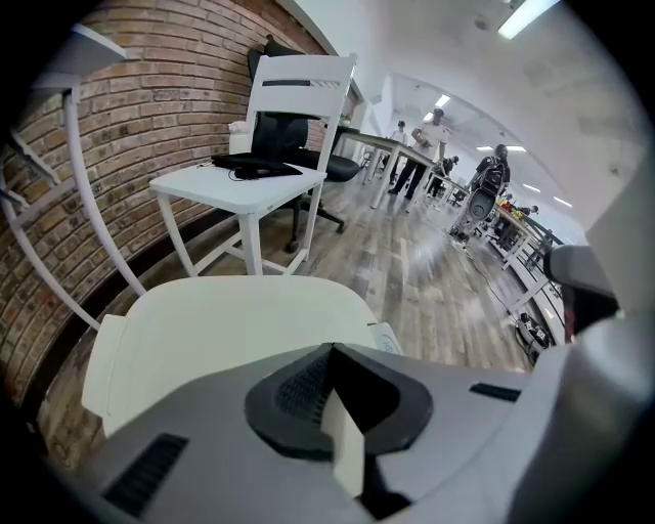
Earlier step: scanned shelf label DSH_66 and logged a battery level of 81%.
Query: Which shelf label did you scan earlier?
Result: I scanned shelf label DSH_66.
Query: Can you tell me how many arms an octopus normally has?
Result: An octopus normally has eight arms.
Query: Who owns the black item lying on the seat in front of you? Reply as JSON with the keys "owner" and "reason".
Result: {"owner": null, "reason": "The photo does not show who owns it."}
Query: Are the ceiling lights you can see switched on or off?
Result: They are switched on.
Query: Is the white chair at x=244, y=187 farther from the camera than the point at x=383, y=287, or is it the other way around?
Result: the point at x=383, y=287
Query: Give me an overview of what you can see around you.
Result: I'm in a bright indoor workspace with a wood-look floor and a brick wall on the left. Close to me are a smooth off-white object and a white chair with something black on its seat. Farther back there are long tables and several people standing.
